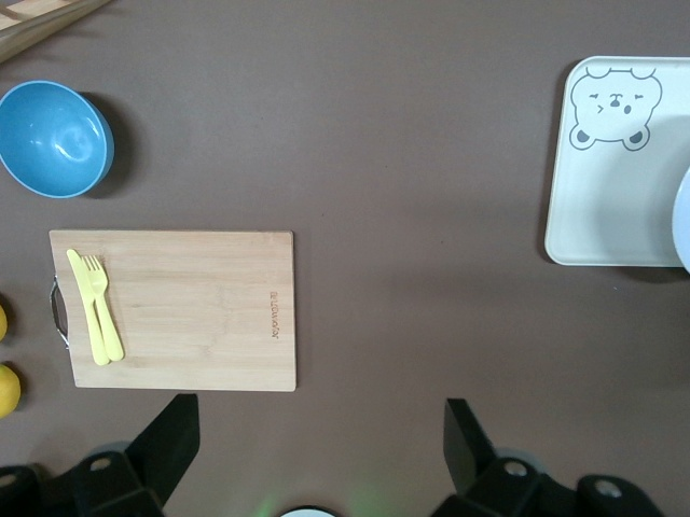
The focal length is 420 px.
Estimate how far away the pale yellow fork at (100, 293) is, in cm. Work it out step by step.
Actual size ~ 15.5 cm
Opposite edges: (91, 255), (118, 360)
Apparent size = sqrt((118 - 91)**2 + (360 - 255)**2) = 108 px
Distance = focal length * actual size / apparent size = 420 * 15.5 / 108 = 60.3 cm
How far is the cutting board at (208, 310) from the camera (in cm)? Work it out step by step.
Actual size ~ 32.5 cm
Opposite edges: (66, 310), (293, 310)
Apparent size = 293 - 66 = 227 px
Distance = focal length * actual size / apparent size = 420 * 32.5 / 227 = 60.1 cm
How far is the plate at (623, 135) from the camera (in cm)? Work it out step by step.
Actual size ~ 26.9 cm
Opposite edges: (611, 265), (629, 57)
Apparent size = sqrt((629 - 611)**2 + (265 - 57)**2) = 209 px
Distance = focal length * actual size / apparent size = 420 * 26.9 / 209 = 54.1 cm
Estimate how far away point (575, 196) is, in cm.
55.9
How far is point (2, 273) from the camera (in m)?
0.588
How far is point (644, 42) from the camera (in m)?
0.517
